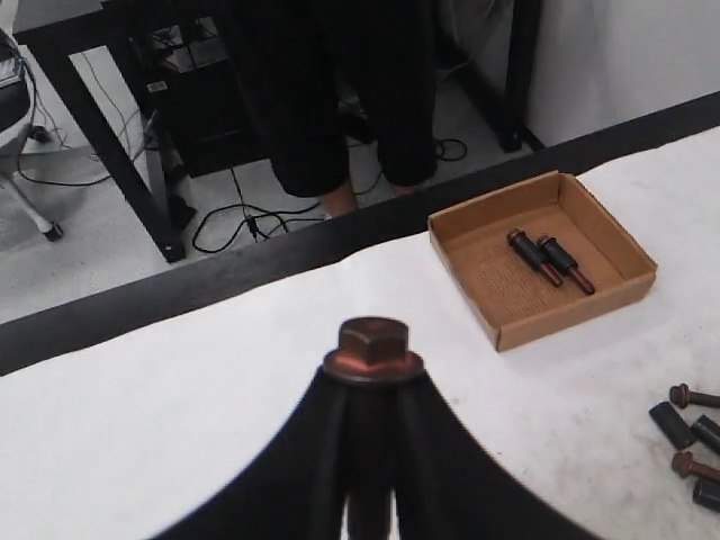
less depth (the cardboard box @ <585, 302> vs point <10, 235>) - the cardboard box @ <585, 302>
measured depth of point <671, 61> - 1041 millimetres
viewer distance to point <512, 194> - 580 millimetres
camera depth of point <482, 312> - 493 millimetres
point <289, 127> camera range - 1045 millimetres
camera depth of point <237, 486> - 71 millimetres
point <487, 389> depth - 480 millimetres
